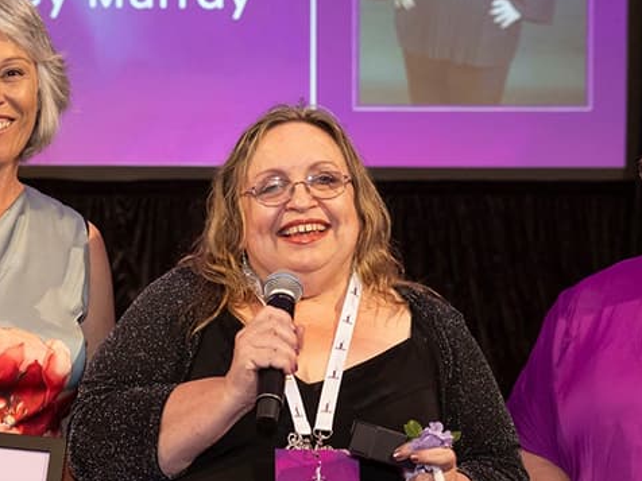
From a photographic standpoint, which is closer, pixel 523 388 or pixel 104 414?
pixel 104 414

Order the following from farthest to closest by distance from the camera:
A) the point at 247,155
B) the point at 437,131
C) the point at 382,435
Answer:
the point at 437,131 → the point at 247,155 → the point at 382,435

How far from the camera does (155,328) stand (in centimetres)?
239

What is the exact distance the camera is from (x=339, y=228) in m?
2.42

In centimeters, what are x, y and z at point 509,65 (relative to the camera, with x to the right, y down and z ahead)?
(85, -80, 611)

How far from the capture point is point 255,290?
96.6 inches

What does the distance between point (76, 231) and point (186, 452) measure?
764 millimetres

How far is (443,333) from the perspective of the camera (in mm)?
2464

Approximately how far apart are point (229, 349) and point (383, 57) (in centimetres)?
386

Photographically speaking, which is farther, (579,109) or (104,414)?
(579,109)

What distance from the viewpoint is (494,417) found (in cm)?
243

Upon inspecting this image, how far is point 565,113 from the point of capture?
6149 mm

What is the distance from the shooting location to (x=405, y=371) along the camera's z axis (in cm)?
239

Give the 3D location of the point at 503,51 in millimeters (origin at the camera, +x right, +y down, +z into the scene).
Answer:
(827, -854, 6095)

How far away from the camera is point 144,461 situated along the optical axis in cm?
227

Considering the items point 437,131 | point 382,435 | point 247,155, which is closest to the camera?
point 382,435

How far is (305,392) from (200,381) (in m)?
0.20

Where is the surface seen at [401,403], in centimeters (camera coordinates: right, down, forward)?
(14, 29, 235)

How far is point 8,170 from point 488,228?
3868mm

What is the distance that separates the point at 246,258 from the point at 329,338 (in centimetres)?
24

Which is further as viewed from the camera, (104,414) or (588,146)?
(588,146)

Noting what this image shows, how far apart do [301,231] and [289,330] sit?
0.38 m

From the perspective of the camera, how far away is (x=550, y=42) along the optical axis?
611 cm
